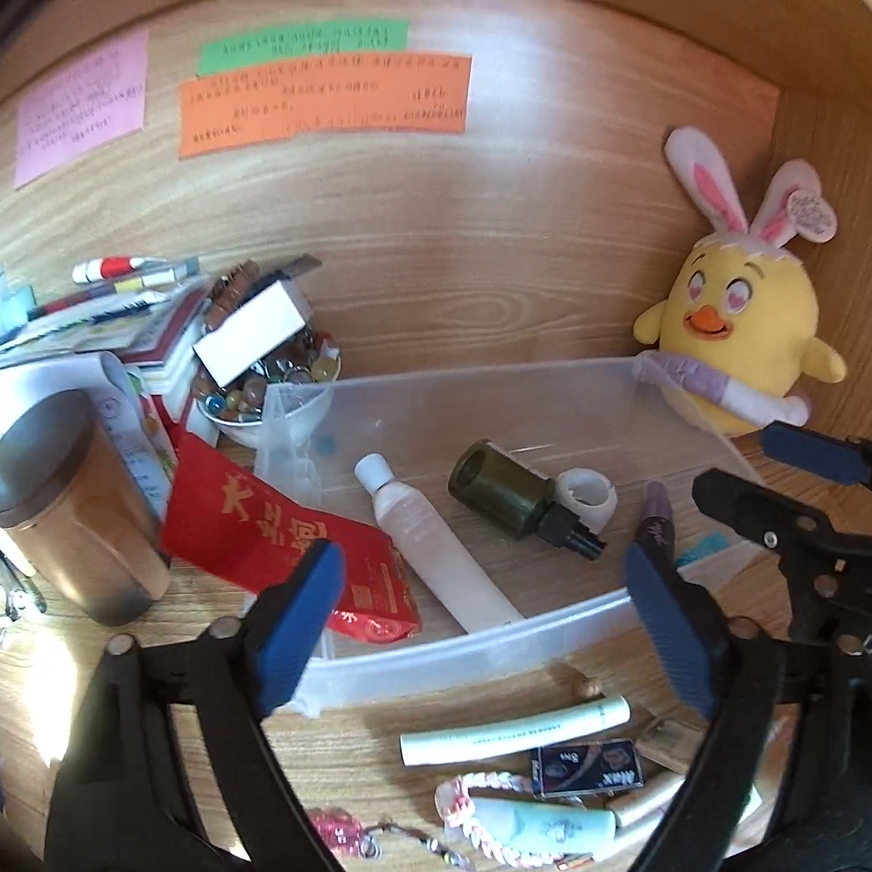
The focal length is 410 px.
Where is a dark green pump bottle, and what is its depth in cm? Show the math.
Location: (490, 482)
Edge pixels: (457, 461), (602, 550)
Size in the image = √((602 − 457)² + (550 − 461)²) = 170 px
Actual size ≈ 9.6 cm
Distance = focal length × actual size / size in the image = 410 × 9.6 / 170 = 23.2 cm
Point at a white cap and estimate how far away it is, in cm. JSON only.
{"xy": [375, 473], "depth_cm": 24.1}
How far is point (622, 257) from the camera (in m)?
0.340
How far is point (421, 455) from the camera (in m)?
0.275
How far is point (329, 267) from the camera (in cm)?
27.7
